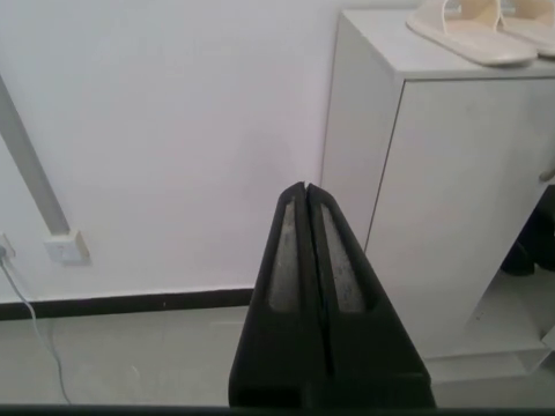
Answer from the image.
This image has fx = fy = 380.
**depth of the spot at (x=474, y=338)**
About 0.834 m.

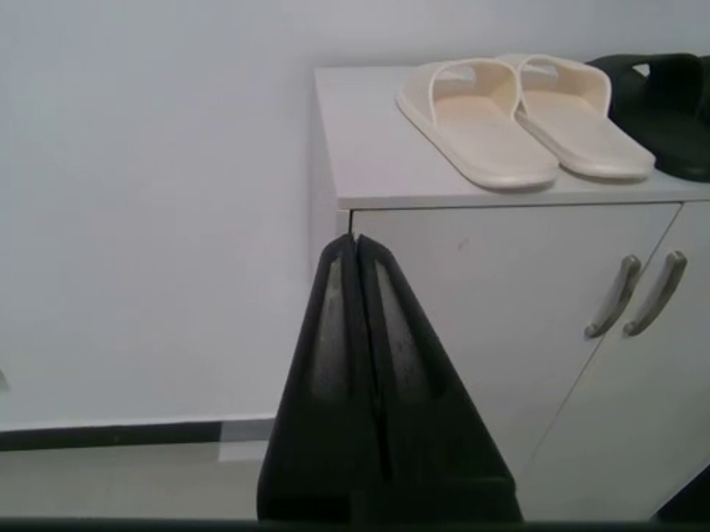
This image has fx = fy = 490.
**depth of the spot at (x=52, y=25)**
About 0.452 m.

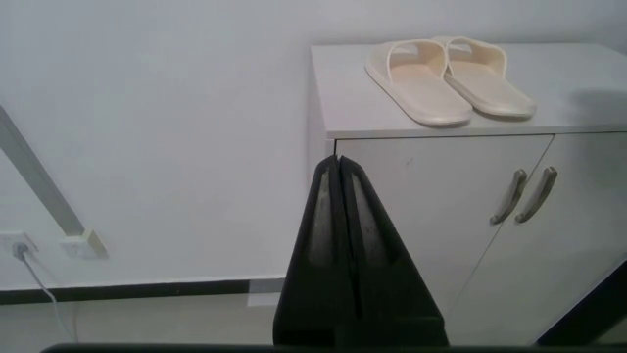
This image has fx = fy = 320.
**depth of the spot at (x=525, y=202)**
About 0.402 m.

